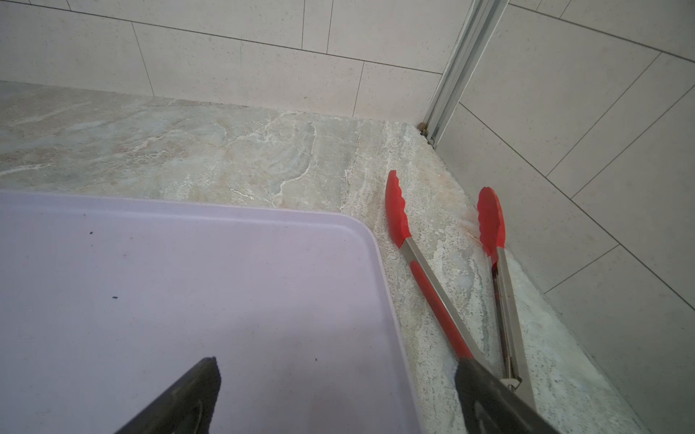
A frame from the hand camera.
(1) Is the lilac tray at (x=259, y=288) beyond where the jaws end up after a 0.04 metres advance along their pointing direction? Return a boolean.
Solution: true
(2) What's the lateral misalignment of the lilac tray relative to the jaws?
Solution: left 0.05 metres
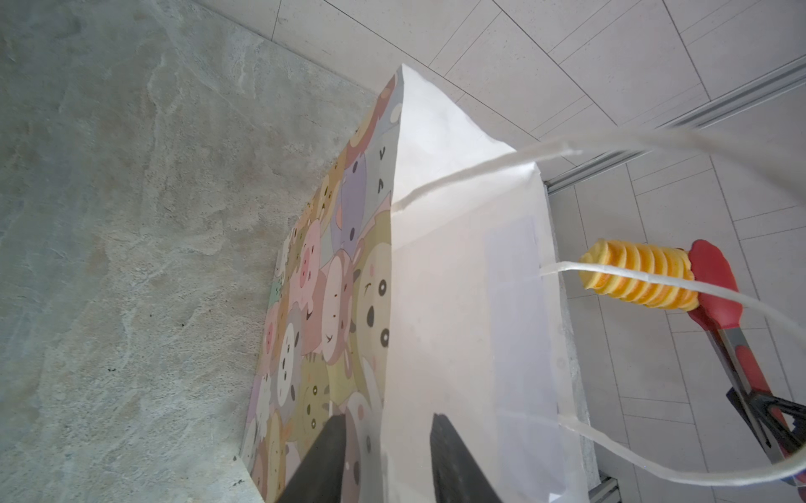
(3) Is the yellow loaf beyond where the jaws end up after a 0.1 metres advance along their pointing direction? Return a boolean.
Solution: true
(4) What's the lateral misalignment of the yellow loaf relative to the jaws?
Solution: right 0.32 metres
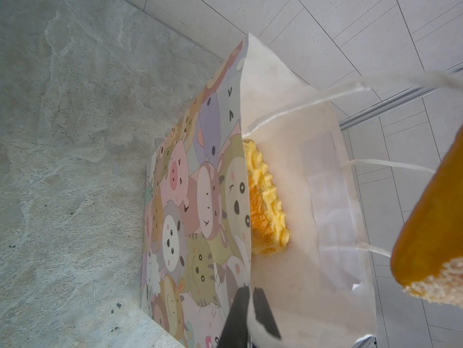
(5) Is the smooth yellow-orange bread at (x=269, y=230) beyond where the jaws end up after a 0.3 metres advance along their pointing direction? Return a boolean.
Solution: false
